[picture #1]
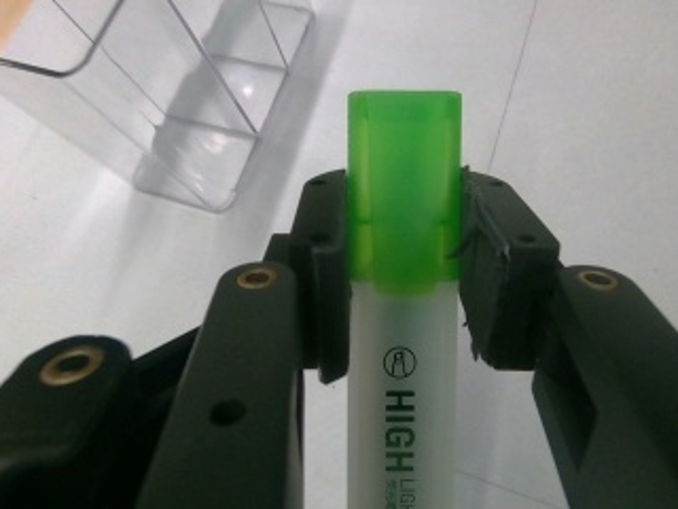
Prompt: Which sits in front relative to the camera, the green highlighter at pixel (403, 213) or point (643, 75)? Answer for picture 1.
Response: The green highlighter at pixel (403, 213)

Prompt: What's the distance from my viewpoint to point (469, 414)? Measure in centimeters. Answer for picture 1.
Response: 17.8 centimeters

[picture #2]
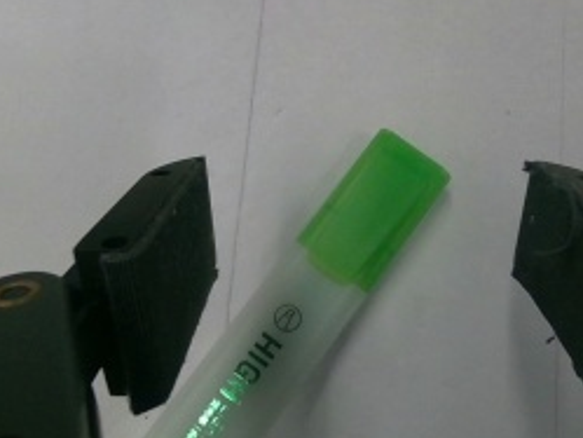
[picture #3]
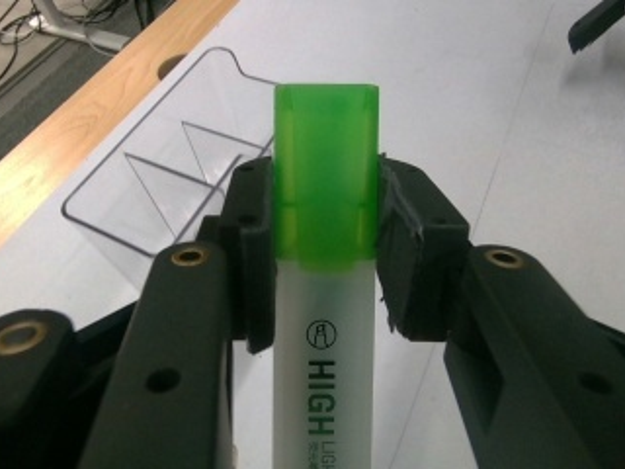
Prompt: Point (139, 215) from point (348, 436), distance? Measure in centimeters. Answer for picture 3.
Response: 18.1 centimeters

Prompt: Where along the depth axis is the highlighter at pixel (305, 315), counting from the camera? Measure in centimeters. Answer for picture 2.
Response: 13.1 centimeters

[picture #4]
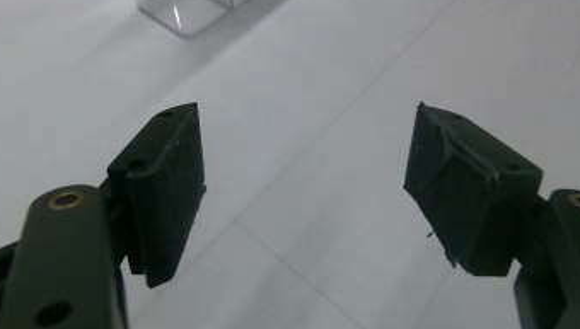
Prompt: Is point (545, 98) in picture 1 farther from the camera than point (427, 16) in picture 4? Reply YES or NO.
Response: NO

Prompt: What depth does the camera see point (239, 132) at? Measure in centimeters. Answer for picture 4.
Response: 21.2 centimeters

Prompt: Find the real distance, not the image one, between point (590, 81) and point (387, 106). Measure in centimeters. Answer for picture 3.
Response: 16.8 centimeters

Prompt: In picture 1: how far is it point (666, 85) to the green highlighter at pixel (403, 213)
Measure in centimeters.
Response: 19.2 centimeters

